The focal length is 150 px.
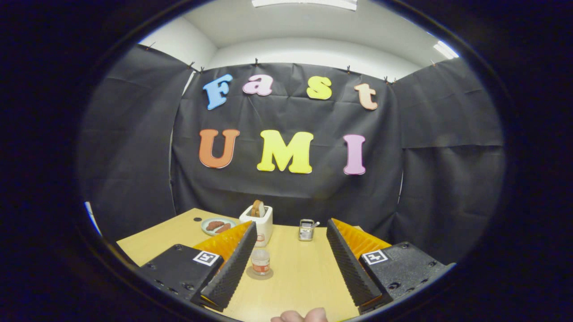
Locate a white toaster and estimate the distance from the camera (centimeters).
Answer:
[261,222], 54.9 centimeters

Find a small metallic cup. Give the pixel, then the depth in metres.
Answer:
(307, 229), 0.647 metres

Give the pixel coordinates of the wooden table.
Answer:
(304, 277)

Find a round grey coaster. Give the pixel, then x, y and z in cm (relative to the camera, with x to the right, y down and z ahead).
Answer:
(268, 274), at (-7.8, 44.1, 37.7)

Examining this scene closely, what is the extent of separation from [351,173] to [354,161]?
0.296 feet

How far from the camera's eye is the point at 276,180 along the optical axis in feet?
2.97

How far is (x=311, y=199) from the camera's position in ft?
2.90

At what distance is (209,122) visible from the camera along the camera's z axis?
3.217 feet

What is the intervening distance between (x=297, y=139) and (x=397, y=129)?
0.80 metres

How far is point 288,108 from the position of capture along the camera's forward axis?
0.95m

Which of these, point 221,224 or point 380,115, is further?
point 380,115

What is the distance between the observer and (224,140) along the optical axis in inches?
37.71

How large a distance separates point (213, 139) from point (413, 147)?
1.46 meters

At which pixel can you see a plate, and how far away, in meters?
[218, 226], 0.675 meters

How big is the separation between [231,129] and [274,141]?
0.34 metres

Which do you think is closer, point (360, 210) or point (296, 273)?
point (296, 273)

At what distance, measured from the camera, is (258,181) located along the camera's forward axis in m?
0.91

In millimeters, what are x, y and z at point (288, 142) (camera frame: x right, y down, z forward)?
(-14, -174, 928)

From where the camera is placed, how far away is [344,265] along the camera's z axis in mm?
80

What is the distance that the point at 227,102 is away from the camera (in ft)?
3.23

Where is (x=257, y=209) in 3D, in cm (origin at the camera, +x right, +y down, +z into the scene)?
(-14.8, 21.8, 61.4)

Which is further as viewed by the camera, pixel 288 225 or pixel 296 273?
pixel 288 225
